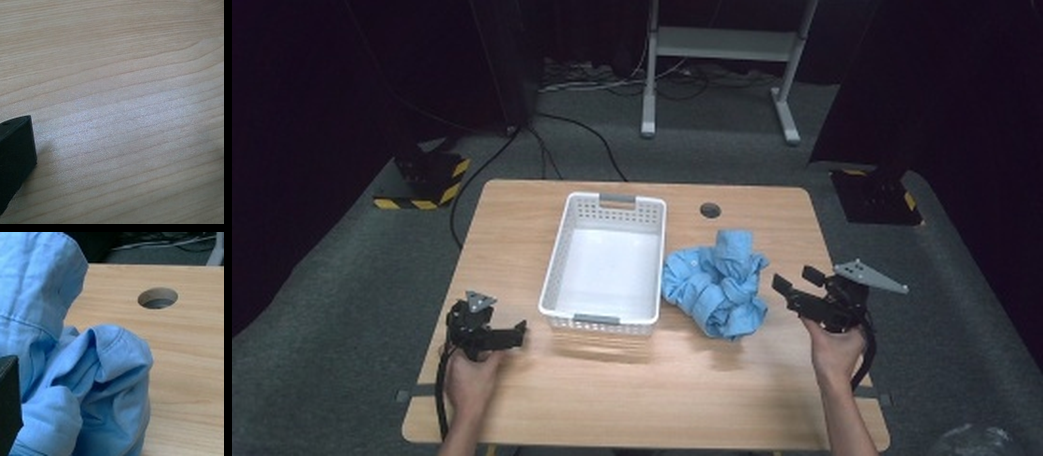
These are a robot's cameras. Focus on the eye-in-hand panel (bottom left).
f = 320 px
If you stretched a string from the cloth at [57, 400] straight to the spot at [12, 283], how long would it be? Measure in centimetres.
Roughly 5.9 centimetres in a straight line.
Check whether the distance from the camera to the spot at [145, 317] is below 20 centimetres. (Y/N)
N
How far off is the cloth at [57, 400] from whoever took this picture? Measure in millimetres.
About 150 millimetres from the camera.
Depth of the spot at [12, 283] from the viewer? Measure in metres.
Estimated at 0.150 metres.
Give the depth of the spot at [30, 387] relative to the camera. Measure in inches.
Somewhere near 6.4 inches.
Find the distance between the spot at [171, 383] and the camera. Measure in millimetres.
Roughly 300 millimetres.
